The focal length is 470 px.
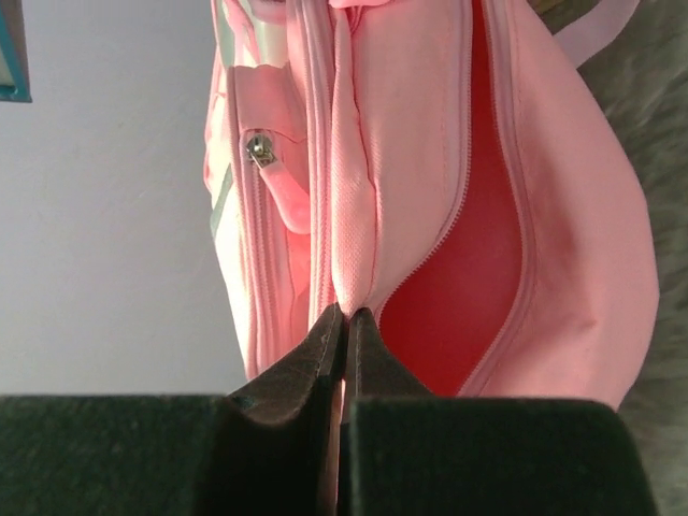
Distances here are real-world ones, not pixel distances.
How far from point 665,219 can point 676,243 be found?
0.041ft

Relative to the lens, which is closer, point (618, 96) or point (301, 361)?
point (301, 361)

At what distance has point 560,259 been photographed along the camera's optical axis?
16.9 cm

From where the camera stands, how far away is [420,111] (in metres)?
0.14

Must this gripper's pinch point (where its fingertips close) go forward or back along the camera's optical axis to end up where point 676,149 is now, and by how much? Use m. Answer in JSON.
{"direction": "forward", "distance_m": 0.063}

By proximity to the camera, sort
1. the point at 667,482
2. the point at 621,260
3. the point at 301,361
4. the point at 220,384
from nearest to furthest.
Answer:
the point at 301,361 → the point at 621,260 → the point at 667,482 → the point at 220,384

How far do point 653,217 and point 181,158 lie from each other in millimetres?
648

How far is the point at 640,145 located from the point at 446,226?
0.15 meters

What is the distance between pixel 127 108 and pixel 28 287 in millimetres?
280

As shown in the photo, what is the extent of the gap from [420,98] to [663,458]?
0.725 ft

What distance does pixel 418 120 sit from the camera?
13.6cm

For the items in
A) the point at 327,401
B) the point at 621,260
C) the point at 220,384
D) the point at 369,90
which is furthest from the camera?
the point at 220,384

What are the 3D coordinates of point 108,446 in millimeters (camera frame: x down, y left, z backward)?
(13, 16, -32)

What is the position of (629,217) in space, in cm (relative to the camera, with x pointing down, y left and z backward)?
(-1.5, -10.3, -16.3)

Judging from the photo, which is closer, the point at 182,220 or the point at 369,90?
the point at 369,90

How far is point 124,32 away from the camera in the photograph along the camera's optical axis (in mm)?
680

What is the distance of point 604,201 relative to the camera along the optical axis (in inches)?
6.40

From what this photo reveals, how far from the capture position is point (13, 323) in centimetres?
61.6

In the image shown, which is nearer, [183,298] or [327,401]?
[327,401]

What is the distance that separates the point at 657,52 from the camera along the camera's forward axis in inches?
8.57

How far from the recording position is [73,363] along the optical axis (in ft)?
2.13

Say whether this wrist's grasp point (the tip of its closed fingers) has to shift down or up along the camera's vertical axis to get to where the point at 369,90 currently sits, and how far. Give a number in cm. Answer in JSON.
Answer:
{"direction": "up", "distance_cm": 6.6}

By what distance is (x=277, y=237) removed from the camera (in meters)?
0.16

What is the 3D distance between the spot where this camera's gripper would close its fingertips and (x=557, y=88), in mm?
110

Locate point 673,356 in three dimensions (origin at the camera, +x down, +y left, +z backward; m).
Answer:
(0.048, -0.161, -0.218)

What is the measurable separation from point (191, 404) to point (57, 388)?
72.9 centimetres

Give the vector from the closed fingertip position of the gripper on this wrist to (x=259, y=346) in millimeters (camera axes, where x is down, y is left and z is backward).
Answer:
(13, 31, -14)
